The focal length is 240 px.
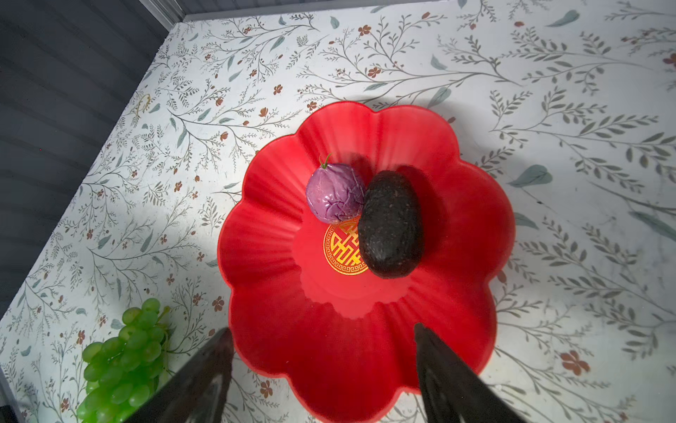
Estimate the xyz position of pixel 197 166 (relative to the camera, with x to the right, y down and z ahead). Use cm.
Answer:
(-20.3, -5.9, 37.4)

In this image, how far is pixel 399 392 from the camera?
0.512 ft

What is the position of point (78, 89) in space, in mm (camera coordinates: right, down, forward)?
(-515, -226, 491)

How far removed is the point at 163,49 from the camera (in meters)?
0.54

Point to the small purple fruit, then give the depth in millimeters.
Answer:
(335,194), 215 millimeters

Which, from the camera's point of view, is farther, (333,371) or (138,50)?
(138,50)

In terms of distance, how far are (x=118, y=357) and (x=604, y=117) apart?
1.684 feet

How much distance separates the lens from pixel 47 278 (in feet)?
1.41

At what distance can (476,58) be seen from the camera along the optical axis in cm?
26.1

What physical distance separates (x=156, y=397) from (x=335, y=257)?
0.19 meters

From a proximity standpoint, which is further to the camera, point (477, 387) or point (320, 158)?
point (320, 158)

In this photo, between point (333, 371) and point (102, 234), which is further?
point (102, 234)

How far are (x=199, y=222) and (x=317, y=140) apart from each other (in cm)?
20.6

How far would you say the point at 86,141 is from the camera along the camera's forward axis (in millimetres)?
523

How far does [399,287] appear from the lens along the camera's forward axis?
218mm

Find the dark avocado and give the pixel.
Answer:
(391, 223)

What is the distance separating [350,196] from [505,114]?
173 millimetres

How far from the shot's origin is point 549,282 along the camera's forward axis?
184 mm

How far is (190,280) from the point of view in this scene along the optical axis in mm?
311
